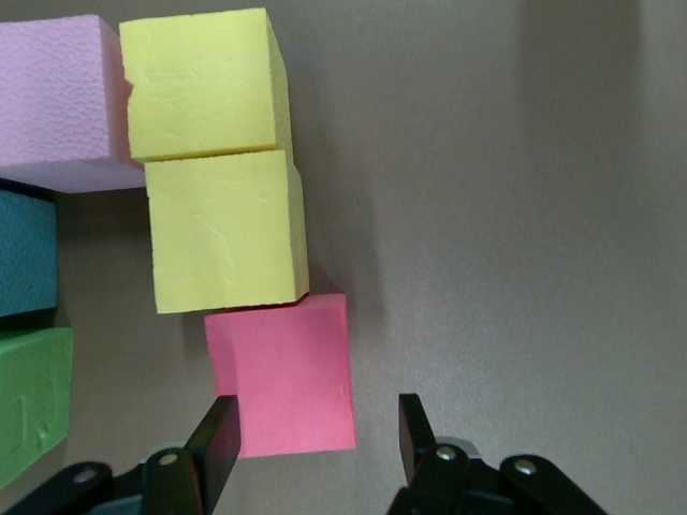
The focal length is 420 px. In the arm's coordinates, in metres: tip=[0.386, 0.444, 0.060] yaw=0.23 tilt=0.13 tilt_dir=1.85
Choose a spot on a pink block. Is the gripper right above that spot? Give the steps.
Pink block: pixel (280, 358)
Going straight down, the gripper lands at: (319, 406)
Gap right in the image: about -0.015 m
Gap up in the image: about 0.019 m
Image right, in the arm's axes = (cos(yaw), sin(yaw)) = (cos(0.23), sin(0.23)) = (0.974, 0.228)
Image up, in the arm's axes = (-sin(yaw), cos(yaw)) = (-0.228, 0.974)
Move = gap right * image right + gap up * image up = -0.015 * (0.974, 0.228) + 0.019 * (-0.228, 0.974) = (-0.019, 0.015) m
Goal = tip + move = (0.386, 0.444) + (-0.019, 0.015) = (0.367, 0.459) m
Distance to move = sqrt((-0.019)^2 + 0.015^2) = 0.024 m
Lined up (within 0.02 m)? 0.024 >= 0.02, so no
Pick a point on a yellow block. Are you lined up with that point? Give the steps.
Yellow block: pixel (228, 222)
Going straight down, the gripper lands at: (319, 406)
Gap right in the image: about -0.037 m
Gap up in the image: about 0.075 m
Image right, in the arm's axes = (cos(yaw), sin(yaw)) = (cos(0.23), sin(0.23)) = (0.974, 0.228)
Image up, in the arm's axes = (-sin(yaw), cos(yaw)) = (-0.228, 0.974)
Move = gap right * image right + gap up * image up = -0.037 * (0.974, 0.228) + 0.075 * (-0.228, 0.974) = (-0.053, 0.065) m
Goal = tip + move = (0.386, 0.444) + (-0.053, 0.065) = (0.333, 0.509) m
Distance to move = sqrt((-0.053)^2 + 0.065^2) = 0.084 m
Lined up (within 0.02 m)? 0.084 >= 0.02, so no
